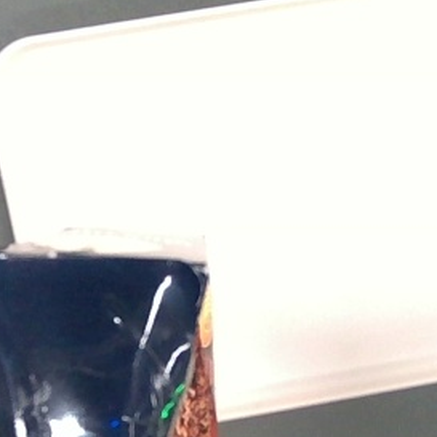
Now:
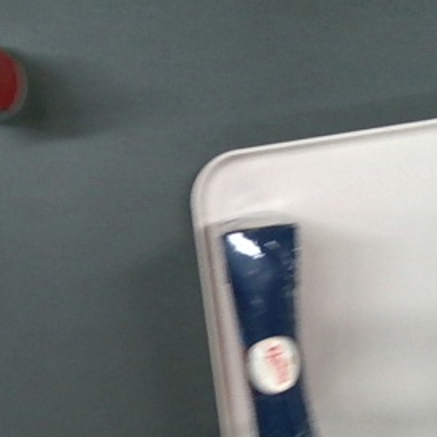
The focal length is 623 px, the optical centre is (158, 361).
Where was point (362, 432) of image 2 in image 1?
hidden
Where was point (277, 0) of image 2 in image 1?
out of view
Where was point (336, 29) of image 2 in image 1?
out of view
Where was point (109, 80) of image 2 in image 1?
out of view
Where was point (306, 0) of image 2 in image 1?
out of view
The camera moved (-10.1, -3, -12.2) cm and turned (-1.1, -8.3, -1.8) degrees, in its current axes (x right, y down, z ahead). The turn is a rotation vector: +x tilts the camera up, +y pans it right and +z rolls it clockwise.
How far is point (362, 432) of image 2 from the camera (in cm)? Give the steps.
In image 1: hidden, so can't triangulate
Depth by eye: about 49.1 cm
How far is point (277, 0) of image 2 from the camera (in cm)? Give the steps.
In image 1: out of view, so can't triangulate
Depth by eye: about 41.1 cm
